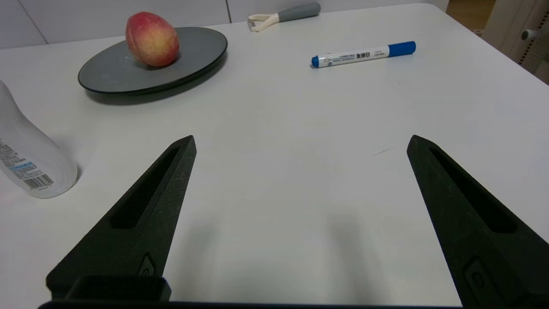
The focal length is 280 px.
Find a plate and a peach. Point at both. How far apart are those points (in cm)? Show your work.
Plate: at (197, 47), depth ≈ 48.7 cm
Peach: at (152, 40), depth ≈ 41.0 cm
Offset across the image ≈ 5.0 cm
Depth offset = 48.7 - 41.0 = 7.7 cm
Straight-line distance = sqrt(offset across the image^2 + depth offset^2) = sqrt(5.0^2 + 7.7^2) = 9.2 cm
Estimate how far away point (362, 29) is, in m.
0.512
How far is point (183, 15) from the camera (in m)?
0.596
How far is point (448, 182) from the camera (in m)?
0.104
